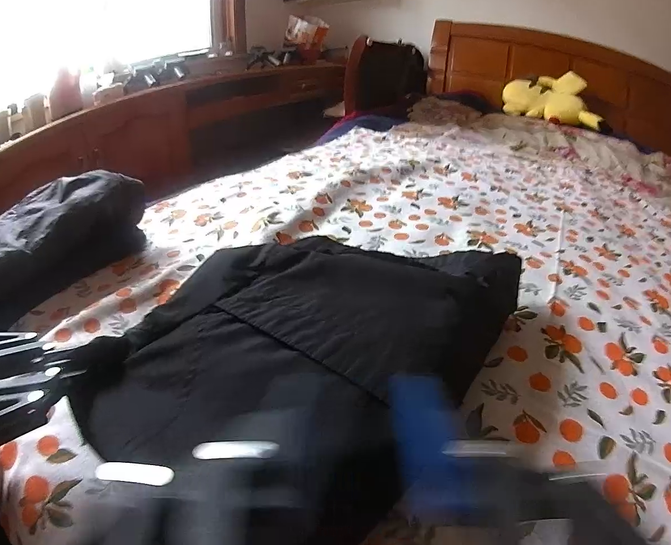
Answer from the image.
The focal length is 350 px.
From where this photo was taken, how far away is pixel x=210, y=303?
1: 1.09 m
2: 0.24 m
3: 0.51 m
2
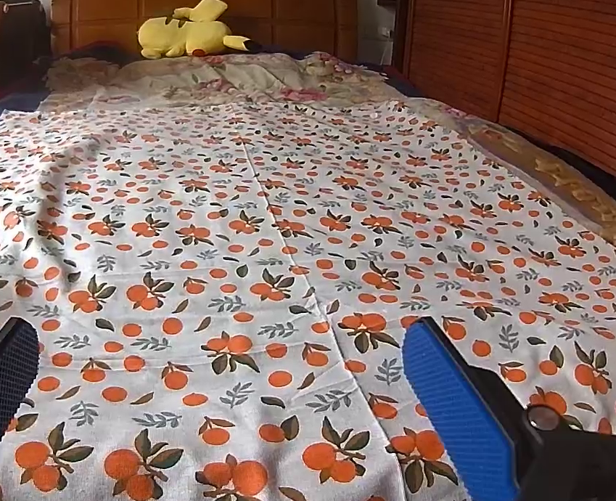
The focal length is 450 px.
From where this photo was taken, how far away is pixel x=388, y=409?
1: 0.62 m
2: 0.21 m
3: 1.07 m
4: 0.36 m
4
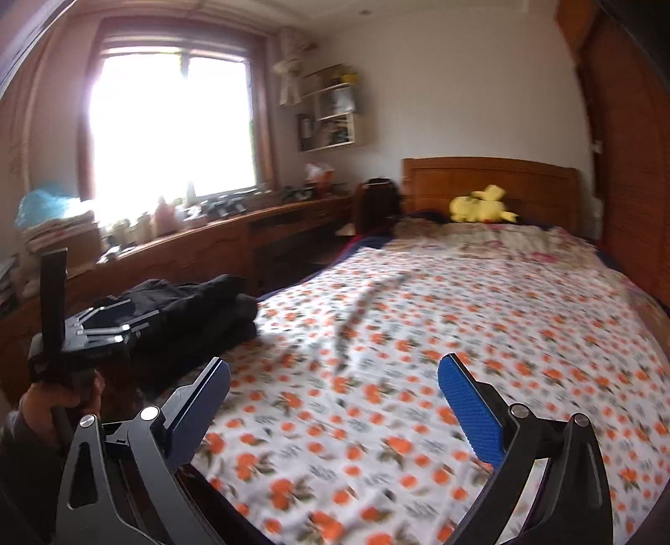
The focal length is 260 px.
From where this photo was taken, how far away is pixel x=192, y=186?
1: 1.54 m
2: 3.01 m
1
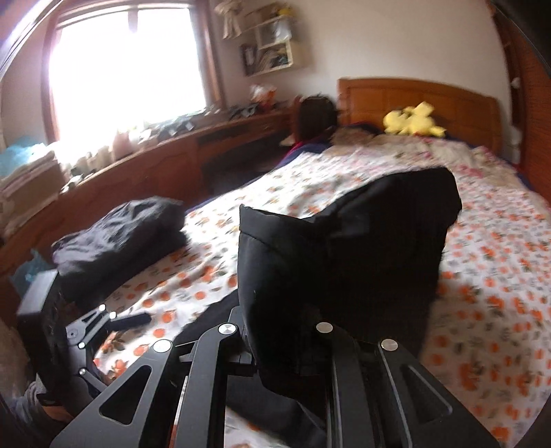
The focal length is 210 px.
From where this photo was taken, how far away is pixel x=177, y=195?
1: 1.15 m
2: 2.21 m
1
